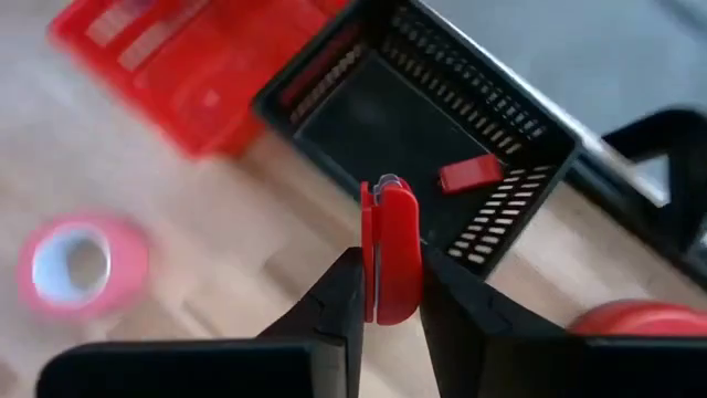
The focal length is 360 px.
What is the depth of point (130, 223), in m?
0.23
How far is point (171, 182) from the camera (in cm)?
23.7
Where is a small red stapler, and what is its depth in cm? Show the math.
Location: (389, 249)
Endpoints: (362, 251), (420, 248)
Size in pixels = √((420 - 362)² + (251 - 248)²) = 58 px
Real size ≈ 1.6 cm
Depth = focal length · real size / size in pixels = 360 · 1.6 / 58 = 9.9 cm
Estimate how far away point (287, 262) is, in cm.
23.3
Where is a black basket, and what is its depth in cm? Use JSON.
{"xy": [443, 132], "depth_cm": 24.8}
